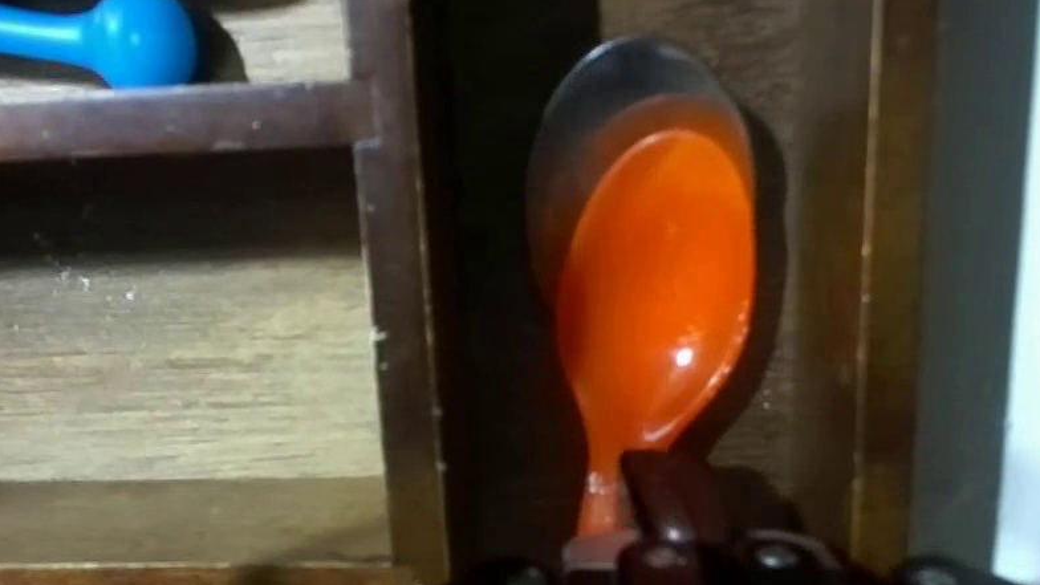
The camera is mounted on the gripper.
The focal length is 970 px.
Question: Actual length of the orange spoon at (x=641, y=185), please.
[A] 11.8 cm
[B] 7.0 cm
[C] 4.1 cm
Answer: B

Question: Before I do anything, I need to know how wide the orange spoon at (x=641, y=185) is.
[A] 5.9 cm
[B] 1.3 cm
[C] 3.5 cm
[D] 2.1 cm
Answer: C

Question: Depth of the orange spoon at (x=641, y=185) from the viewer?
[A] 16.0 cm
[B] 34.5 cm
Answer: A

